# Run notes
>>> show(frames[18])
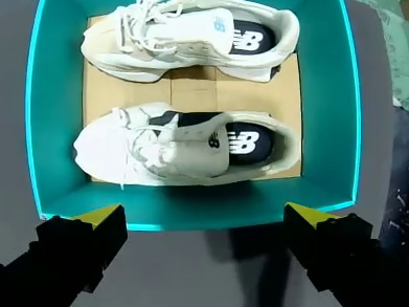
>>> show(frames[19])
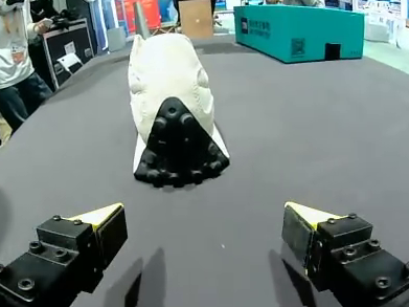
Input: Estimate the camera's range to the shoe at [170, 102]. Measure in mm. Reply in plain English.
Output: The z-distance from the camera to the shoe at [170, 102] is 158 mm.
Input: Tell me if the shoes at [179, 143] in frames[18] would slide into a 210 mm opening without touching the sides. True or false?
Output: True
